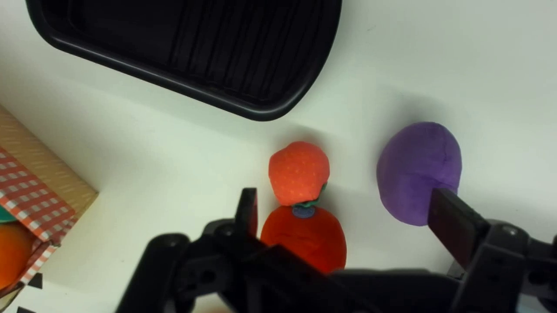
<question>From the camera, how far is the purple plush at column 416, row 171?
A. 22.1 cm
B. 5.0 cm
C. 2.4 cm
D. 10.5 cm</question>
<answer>A. 22.1 cm</answer>
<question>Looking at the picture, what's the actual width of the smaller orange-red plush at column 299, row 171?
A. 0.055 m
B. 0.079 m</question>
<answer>A. 0.055 m</answer>
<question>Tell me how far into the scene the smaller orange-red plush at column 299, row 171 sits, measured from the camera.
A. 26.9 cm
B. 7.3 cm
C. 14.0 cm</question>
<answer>A. 26.9 cm</answer>
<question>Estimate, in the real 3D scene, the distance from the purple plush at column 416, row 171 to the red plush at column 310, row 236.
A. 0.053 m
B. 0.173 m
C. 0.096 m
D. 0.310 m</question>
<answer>C. 0.096 m</answer>
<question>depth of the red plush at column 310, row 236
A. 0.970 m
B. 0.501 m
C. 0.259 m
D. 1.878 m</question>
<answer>C. 0.259 m</answer>
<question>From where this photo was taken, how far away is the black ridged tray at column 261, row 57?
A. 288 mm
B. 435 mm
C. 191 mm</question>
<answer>A. 288 mm</answer>
